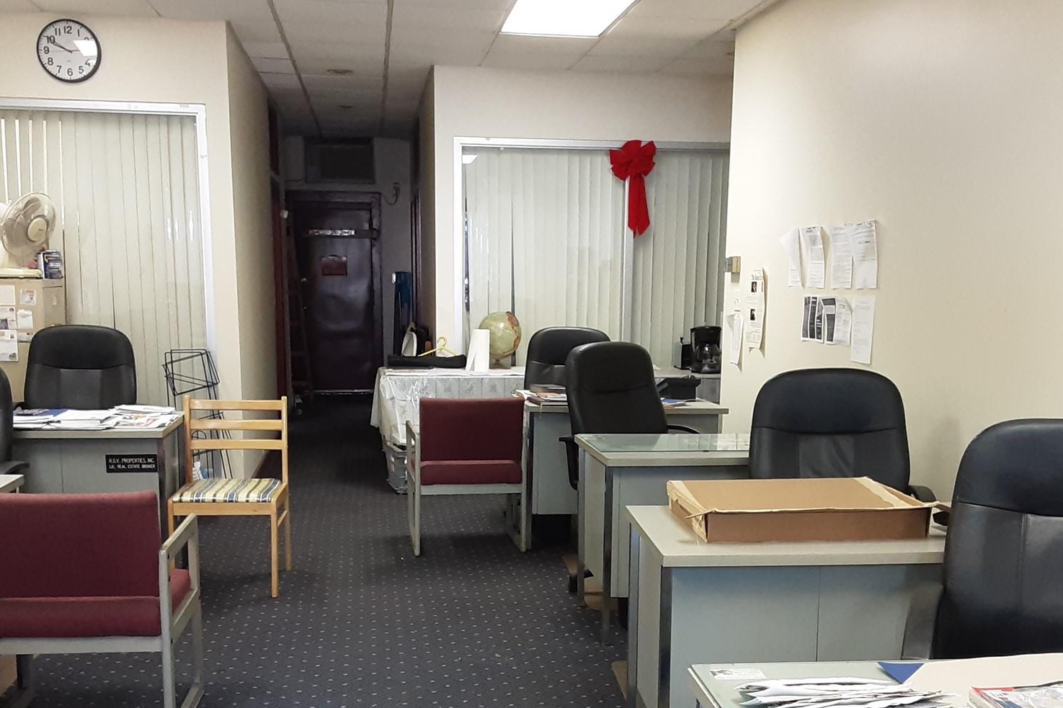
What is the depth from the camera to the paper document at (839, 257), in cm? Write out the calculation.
Edges: (841, 225), (841, 289)
Actual size across the line of sight ≈ 28.2 cm
Apparent size = 289 − 225 = 64 px
Focal length ≈ 1190 px
Distance from the camera = focal length × actual size ÷ apparent size = 1190 × 28.2 ÷ 64 = 524.3 cm
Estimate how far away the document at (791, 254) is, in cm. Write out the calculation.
Edges: (790, 229), (796, 287)
Actual size across the line of sight ≈ 28.3 cm
Apparent size = √((796 − 790)² + (287 − 229)²) = 58 px
Distance from the camera = focal length × actual size ÷ apparent size = 1190 × 28.3 ÷ 58 = 580.6 cm
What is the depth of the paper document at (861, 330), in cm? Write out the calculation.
Edges: (864, 295), (860, 364)
Actual size across the line of sight ≈ 28.7 cm
Apparent size = √((864 − 860)² + (364 − 295)²) = 69 px
Distance from the camera = focal length × actual size ÷ apparent size = 1190 × 28.7 ÷ 69 = 495.0 cm
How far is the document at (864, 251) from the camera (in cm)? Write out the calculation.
Edges: (864, 221), (864, 289)
Actual size across the line of sight ≈ 28.1 cm
Apparent size = 289 − 221 = 68 px
Distance from the camera = focal length × actual size ÷ apparent size = 1190 × 28.1 ÷ 68 = 491.8 cm
